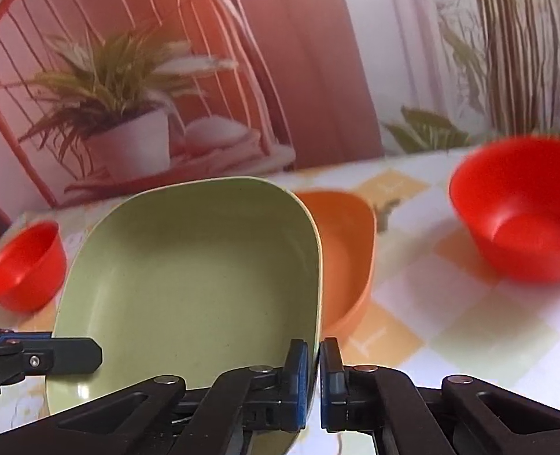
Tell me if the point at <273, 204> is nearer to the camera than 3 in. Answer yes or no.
no

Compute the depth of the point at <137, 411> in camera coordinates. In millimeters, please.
75 mm

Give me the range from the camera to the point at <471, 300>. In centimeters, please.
24.2 cm

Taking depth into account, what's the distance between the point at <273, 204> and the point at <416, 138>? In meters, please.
0.383 m

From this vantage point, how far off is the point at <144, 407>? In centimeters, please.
7.8 cm

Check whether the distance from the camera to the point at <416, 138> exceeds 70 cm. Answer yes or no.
no

